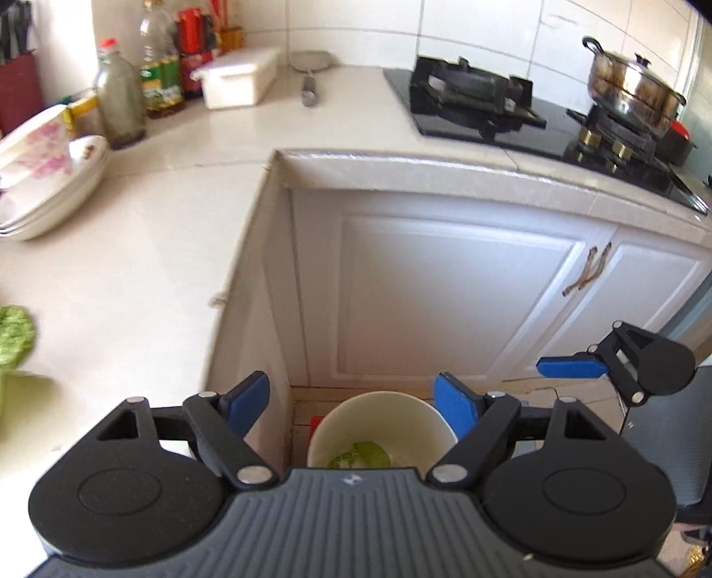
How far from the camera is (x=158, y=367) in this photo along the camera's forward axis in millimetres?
170

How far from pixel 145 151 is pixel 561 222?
2.115 feet

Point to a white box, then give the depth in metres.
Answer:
(240, 78), 0.404 metres

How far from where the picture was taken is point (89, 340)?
0.572 feet

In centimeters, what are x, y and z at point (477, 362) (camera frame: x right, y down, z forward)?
(33.8, 17.1, 84.3)

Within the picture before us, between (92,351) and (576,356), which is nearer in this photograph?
(92,351)

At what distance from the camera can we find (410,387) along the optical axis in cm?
95.7

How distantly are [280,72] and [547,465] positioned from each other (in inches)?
32.32

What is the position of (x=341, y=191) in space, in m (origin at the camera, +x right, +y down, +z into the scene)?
(-0.016, -0.151, 0.449)

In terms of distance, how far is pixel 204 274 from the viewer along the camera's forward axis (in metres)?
0.218

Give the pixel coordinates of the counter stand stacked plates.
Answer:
(49, 178)

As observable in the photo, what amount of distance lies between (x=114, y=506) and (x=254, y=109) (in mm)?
533

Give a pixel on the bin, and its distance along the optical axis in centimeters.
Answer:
(378, 413), 59.3 centimeters

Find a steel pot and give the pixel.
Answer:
(631, 88)

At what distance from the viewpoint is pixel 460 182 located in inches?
15.07

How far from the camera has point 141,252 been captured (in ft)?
0.755

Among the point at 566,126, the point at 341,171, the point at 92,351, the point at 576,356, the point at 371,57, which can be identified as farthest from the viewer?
the point at 371,57

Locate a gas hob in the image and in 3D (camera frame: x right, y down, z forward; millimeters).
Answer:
[471, 95], at (222, -380, 504)

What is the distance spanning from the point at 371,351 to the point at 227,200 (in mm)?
581

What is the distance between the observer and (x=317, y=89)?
1.707ft

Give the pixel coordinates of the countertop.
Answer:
(133, 275)

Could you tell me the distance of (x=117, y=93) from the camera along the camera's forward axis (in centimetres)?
30.9

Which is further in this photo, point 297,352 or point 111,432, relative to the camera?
point 297,352
